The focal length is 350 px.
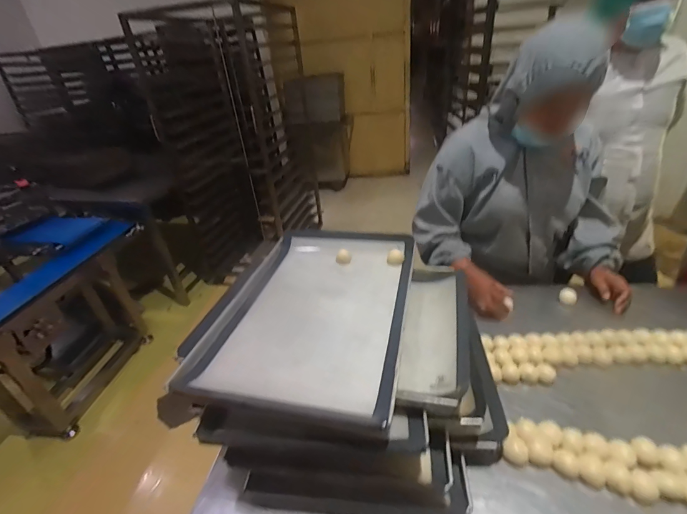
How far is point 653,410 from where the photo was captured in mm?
693

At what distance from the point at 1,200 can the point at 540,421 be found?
2.43m

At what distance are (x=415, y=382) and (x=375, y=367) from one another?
0.08m

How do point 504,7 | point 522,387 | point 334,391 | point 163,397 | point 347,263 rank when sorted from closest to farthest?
point 334,391 → point 522,387 → point 347,263 → point 504,7 → point 163,397

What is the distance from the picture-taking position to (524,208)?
953 millimetres

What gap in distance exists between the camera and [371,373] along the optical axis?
26.12 inches

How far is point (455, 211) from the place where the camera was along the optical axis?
103.7cm

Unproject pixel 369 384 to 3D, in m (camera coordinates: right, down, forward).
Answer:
(0.048, 0.237, 0.651)

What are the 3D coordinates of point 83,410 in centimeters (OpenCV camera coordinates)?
(-129.4, 76.3, 174.5)

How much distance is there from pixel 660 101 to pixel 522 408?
3.638 ft

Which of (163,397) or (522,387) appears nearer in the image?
(522,387)

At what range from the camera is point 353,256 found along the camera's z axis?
36.64 inches

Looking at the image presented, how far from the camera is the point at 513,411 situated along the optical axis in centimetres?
70.7

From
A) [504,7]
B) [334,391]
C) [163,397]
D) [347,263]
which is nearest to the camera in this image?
[334,391]

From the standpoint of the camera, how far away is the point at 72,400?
178.1 centimetres

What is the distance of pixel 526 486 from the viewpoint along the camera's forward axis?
0.60 m

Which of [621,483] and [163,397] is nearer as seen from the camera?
[621,483]

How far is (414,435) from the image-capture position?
539mm

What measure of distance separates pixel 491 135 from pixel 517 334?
51.9 centimetres

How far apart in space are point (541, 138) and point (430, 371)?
65.1 centimetres

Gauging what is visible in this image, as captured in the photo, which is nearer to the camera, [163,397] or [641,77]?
[641,77]

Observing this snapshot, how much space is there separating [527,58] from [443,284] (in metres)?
0.55

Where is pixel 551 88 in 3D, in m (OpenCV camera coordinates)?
(0.461, -0.375, 0.779)
